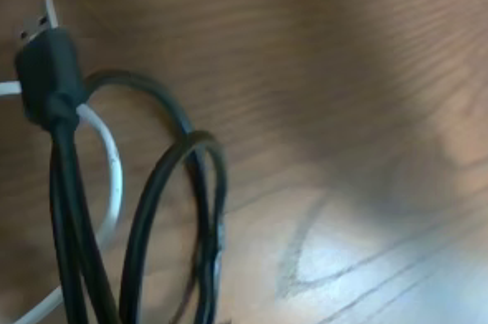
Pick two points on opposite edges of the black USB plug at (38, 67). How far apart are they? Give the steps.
Real span ≈ 1.4 cm
Opposite edges: (17, 72), (77, 59)
Span in the image = √((77 - 17)² + (72 - 59)²) = 61 px
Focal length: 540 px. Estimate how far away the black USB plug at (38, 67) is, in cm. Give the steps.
Distance = focal length · real span / span in the image = 540 · 1.4 / 61 = 12.4 cm
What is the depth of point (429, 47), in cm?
34.0
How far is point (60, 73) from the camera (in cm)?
12.3
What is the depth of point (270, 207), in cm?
25.1
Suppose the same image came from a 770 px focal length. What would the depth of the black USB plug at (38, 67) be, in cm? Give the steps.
Distance = focal length · real span / span in the image = 770 · 1.4 / 61 = 17.7 cm
